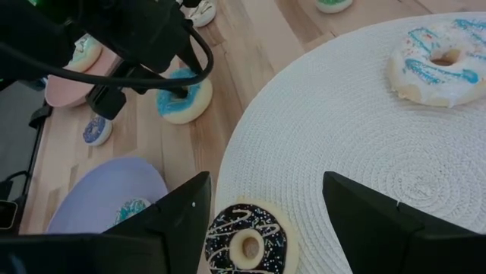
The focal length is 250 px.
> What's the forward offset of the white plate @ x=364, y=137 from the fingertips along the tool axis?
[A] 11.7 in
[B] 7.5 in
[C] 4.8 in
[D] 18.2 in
C
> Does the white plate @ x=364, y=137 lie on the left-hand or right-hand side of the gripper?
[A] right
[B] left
A
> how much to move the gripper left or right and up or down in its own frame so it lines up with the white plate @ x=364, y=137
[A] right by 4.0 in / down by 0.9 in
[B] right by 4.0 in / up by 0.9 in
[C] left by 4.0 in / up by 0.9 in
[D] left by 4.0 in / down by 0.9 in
A
